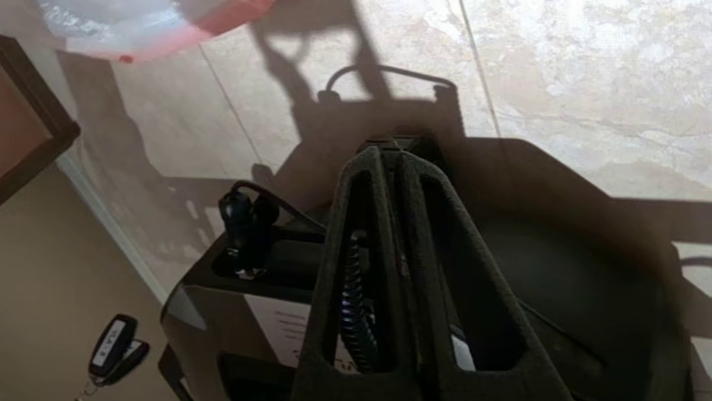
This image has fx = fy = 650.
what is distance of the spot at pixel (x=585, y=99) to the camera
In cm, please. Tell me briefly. The camera is 55.1 cm from the spot at pixel (x=585, y=99).
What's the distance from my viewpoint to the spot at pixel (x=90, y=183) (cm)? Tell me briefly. It's 98.4 cm away.
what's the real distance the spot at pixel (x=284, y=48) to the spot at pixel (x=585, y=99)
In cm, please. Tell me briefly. Somewhere around 29.7 cm.
